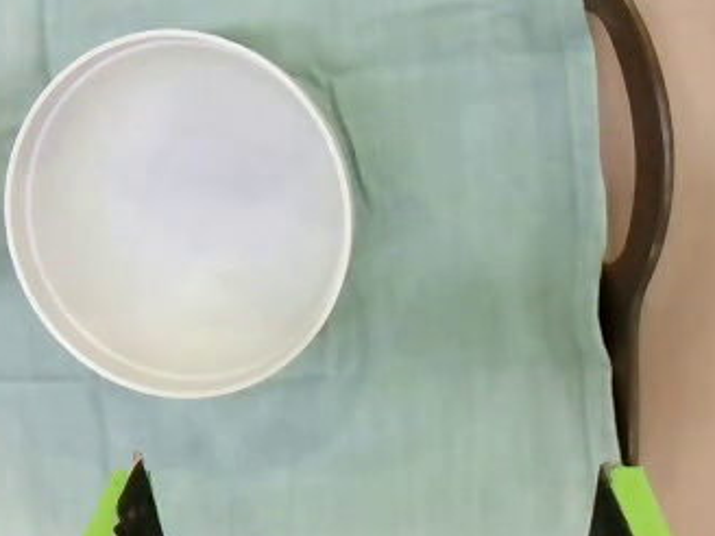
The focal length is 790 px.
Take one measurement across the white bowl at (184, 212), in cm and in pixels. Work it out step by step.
Physical span ~ 11.4 cm
Edges: (179, 31), (179, 397)
Span in the image = 397 - 31 = 366 px
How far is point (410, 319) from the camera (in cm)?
28.1
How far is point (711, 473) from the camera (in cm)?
28.8
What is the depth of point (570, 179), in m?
0.26
